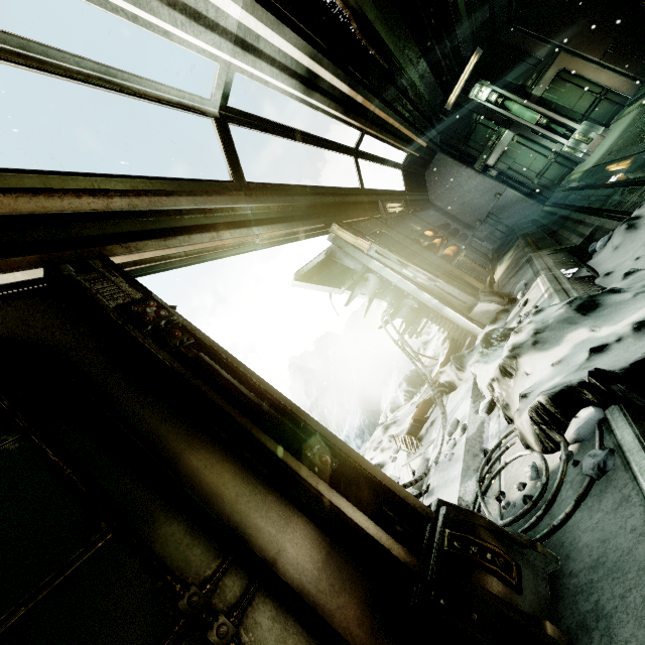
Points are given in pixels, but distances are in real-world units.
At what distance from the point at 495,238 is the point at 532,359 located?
11.1 meters

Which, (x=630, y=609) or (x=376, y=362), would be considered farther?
(x=376, y=362)

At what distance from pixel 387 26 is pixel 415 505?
7.44 m

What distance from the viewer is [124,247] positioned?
2.19 metres

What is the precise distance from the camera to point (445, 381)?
4.23 metres

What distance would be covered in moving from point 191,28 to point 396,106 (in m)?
5.34

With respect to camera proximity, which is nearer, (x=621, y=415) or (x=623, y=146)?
(x=621, y=415)

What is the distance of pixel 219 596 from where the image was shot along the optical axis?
3.65 ft

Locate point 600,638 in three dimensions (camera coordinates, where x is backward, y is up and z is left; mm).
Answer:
(-960, -941, -827)

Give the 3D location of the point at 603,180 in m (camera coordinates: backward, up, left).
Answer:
(-6.48, 2.85, -5.64)

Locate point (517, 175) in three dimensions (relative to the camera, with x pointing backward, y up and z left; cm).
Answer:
(-1081, 492, -654)

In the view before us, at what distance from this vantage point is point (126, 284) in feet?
6.13

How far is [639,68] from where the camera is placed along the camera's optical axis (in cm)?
882

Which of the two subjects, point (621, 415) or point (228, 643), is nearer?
point (228, 643)

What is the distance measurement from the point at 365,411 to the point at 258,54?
54.9 ft

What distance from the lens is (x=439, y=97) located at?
1104 cm

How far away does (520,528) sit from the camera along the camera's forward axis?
154 centimetres

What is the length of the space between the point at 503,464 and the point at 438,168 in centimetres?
1213

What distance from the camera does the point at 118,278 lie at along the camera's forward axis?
188 centimetres

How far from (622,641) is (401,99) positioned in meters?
8.37

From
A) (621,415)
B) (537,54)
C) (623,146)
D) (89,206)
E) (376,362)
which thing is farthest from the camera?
(376,362)

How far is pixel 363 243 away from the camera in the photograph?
4.58m

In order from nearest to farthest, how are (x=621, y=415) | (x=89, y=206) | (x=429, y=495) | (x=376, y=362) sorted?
(x=621, y=415), (x=89, y=206), (x=429, y=495), (x=376, y=362)
